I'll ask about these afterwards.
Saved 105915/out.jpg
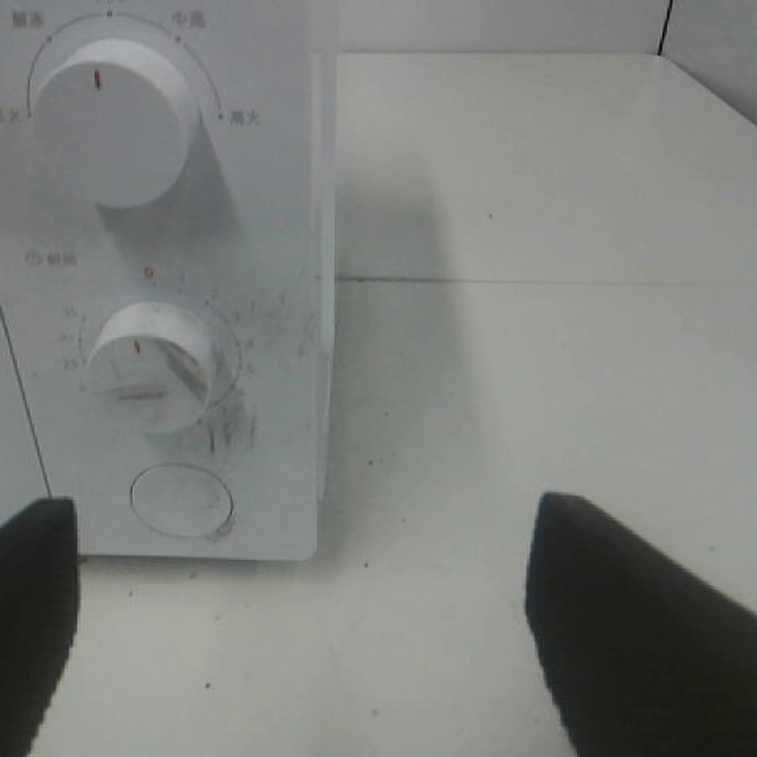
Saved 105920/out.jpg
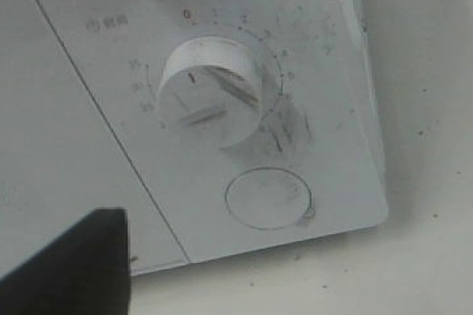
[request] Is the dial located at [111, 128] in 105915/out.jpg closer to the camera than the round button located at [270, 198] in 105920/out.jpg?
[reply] yes
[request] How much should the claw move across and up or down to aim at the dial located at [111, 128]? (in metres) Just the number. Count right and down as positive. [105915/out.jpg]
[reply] (-0.044, -0.054)
